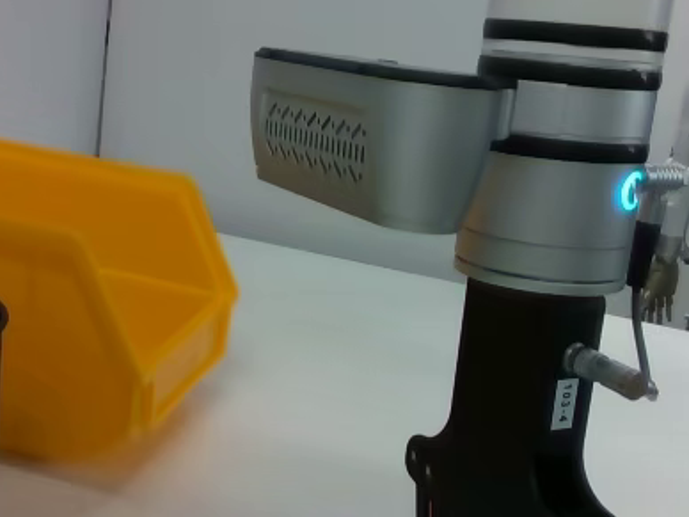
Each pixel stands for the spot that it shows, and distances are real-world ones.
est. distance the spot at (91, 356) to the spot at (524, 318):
22 cm
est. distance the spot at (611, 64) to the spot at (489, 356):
10 cm
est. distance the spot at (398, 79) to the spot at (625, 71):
7 cm
